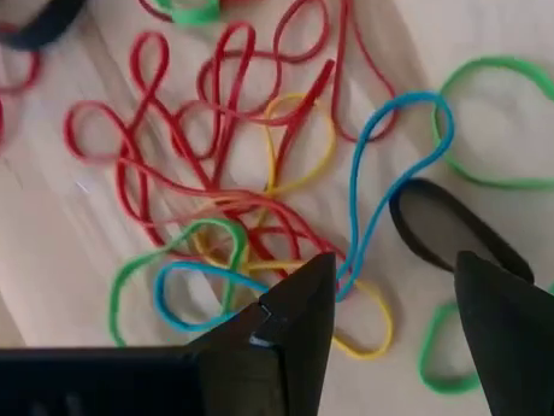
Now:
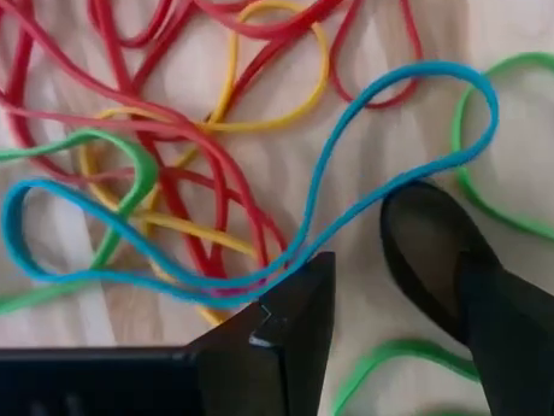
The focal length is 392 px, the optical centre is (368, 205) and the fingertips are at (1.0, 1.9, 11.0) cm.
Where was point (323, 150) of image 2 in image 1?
[350, 182]
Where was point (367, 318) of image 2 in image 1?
[420, 292]
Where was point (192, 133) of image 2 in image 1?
[259, 200]
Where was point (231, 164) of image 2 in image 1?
[291, 212]
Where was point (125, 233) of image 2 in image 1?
[238, 279]
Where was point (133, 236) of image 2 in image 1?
[243, 279]
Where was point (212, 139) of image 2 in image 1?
[274, 199]
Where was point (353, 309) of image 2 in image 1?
[408, 288]
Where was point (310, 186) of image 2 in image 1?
[348, 210]
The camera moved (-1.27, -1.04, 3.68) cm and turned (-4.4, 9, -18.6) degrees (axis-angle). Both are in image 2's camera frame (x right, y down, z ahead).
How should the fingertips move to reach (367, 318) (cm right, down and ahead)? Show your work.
Same point in image 1: (420, 292)
Lens distortion: small
With the camera's turn undone = (420, 292) rotated by (4.4, -9, 18.6) degrees = (334, 263)
Disparity in y = 263 - 318 = -55 px
Pixels from centre = 263 - 205 = 58 px
Depth = (focal length * move down - pixels from centre * move ahead) / disparity = (392 * (-1.04) - 58 * 3.68) / (-55) = (-407.68 - 213.44) / (-55) = -621.12 / (-55) = 11.3 cm
Right of the camera = (x - centre x) * depth / focal length = (367 - 368) * 11.3 / 392 = 0.0 cm
Down from the camera = (y - centre y) * depth / focal length = (318 - 205) * 11.3 / 392 = 3.3 cm
From the fingertips = (right, down, depth) - fingertips = (0.0, 3.3, 11.3) - (1.0, 1.9, 11.0) = (-1.0, 1.4, 0.3) cm
Between the fingers? maybe
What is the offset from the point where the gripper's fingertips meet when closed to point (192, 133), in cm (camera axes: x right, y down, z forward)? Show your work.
Same point in image 1: (259, 200)
Lens distortion: small, but the parallax is too slight for a reliable depth
Estimated depth: about 10.2 cm
Right of the camera = (x - centre x) * depth / focal length = (192 - 368) * 10.2 / 392 = -4.6 cm
Down from the camera = (y - centre y) * depth / focal length = (133 - 205) * 10.2 / 392 = -1.9 cm
From the fingertips = (right, down, depth) - fingertips = (-4.6, -1.9, 10.2) - (1.0, 1.9, 11.0) = (-5.6, -3.8, -0.8) cm
Between the fingers? no
